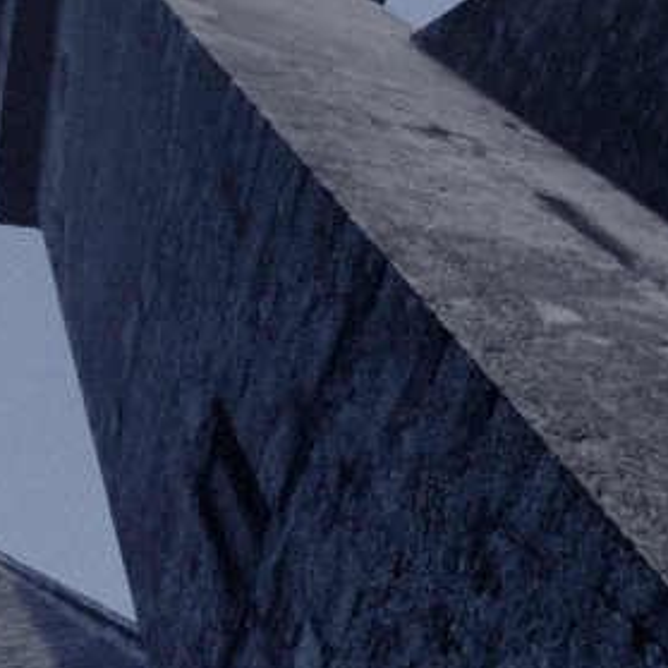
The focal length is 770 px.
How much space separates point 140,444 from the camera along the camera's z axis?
17.2 feet

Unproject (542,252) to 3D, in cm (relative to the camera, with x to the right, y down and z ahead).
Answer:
(86, -34, 305)

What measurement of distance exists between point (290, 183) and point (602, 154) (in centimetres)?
263

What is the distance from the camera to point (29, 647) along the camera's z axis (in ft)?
21.5

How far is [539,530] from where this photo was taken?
1816mm

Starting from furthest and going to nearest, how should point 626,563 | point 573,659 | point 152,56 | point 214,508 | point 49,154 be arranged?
point 49,154 > point 152,56 > point 214,508 > point 573,659 > point 626,563

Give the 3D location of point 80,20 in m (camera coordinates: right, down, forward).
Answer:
(-2.13, -2.78, 7.49)

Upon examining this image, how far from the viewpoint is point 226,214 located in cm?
392

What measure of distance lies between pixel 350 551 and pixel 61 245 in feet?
20.1

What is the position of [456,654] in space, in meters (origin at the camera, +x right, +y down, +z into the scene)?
(0.35, 0.90, 2.12)

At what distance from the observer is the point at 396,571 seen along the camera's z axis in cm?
242

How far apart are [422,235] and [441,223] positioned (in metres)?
0.21

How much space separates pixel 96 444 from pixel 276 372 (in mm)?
3486

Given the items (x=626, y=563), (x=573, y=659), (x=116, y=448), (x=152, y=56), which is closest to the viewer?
(x=626, y=563)

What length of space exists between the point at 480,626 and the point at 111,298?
4623 millimetres

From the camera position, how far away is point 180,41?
469cm

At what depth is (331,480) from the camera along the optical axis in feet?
9.30

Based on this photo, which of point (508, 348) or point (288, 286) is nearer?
point (508, 348)

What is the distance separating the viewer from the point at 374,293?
2590 millimetres

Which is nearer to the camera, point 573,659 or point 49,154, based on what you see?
point 573,659

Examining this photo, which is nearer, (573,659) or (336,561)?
(573,659)

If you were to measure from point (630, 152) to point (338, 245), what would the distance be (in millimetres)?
2750

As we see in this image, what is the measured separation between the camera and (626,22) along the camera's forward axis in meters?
4.72
